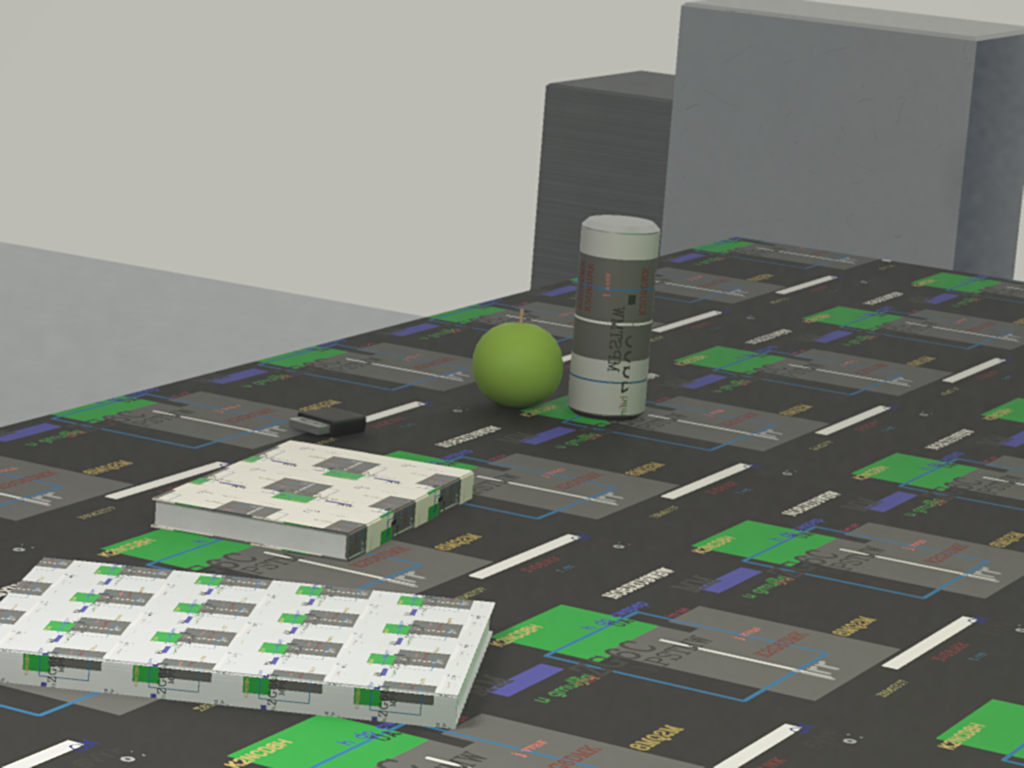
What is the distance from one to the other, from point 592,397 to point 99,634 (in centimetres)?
67.9

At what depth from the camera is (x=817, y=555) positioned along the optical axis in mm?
1823

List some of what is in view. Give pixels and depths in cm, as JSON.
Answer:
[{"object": "plug", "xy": [329, 422], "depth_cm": 202.3}]

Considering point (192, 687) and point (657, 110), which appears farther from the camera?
point (657, 110)

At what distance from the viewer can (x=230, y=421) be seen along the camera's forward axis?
6.720ft

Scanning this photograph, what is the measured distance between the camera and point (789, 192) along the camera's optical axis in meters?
3.29

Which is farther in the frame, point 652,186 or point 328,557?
point 652,186

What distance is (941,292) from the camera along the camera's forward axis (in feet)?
9.00

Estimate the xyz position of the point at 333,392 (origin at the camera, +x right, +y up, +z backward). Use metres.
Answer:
(-0.123, -0.006, -2.158)

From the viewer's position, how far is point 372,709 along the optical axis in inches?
57.61

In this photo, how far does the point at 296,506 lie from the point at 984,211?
5.382 ft

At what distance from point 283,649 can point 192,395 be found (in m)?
0.63

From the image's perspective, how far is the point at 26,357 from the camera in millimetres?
6249

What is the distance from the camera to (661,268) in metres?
2.76

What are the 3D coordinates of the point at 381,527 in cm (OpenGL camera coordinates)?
(-7.3, -8.1, -177.0)

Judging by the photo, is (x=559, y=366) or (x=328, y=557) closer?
(x=328, y=557)

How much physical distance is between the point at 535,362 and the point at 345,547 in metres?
0.42

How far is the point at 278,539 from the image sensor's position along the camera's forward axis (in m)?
1.75
